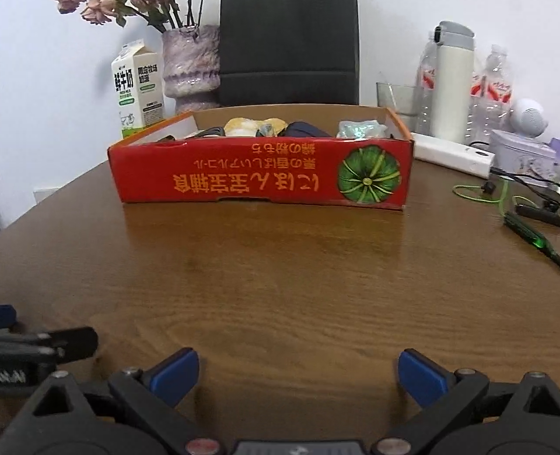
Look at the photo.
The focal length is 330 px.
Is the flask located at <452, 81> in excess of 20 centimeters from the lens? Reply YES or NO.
YES.

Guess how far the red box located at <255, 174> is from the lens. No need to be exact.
I'd estimate 31 centimeters.

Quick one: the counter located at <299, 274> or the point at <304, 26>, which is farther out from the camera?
It would be the point at <304, 26>.

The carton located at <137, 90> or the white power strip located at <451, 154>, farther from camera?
Looks like the carton.

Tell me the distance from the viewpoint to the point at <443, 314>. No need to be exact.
Its depth is about 18 centimeters.

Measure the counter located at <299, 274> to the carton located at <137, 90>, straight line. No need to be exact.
About 53 centimeters.

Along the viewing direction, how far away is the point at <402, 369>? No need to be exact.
That's 12 centimeters.

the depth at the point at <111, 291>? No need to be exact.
Maybe 22 centimeters.

